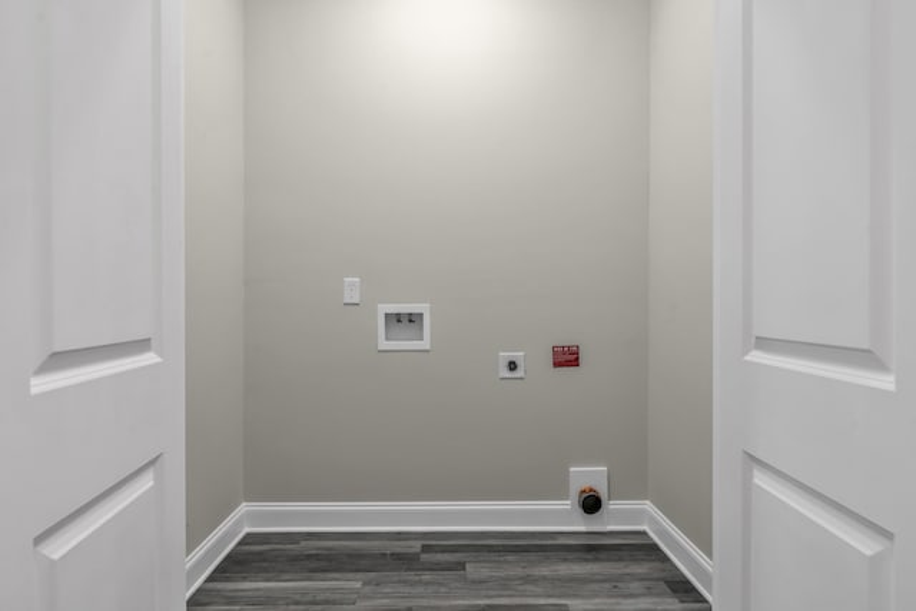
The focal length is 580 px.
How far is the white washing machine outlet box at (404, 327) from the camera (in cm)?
248.4
